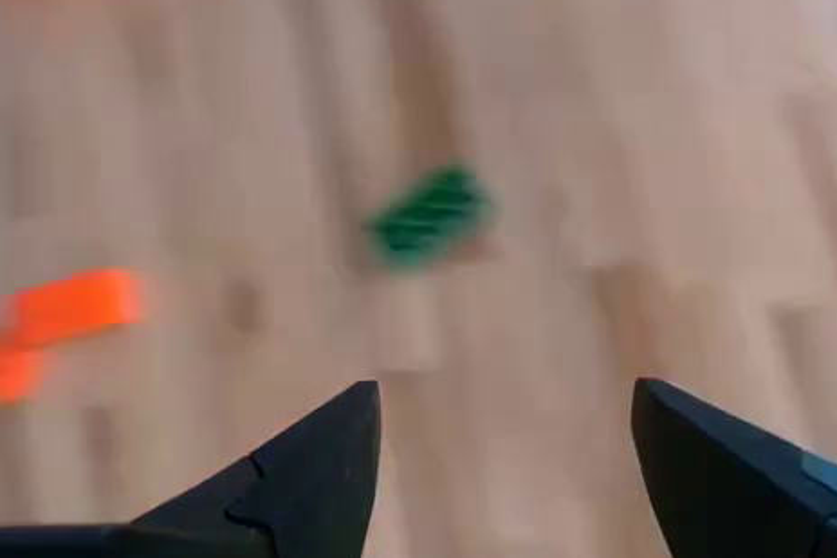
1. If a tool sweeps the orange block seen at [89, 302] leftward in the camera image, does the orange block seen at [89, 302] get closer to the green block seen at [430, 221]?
no
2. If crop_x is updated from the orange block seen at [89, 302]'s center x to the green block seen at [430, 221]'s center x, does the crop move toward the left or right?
right
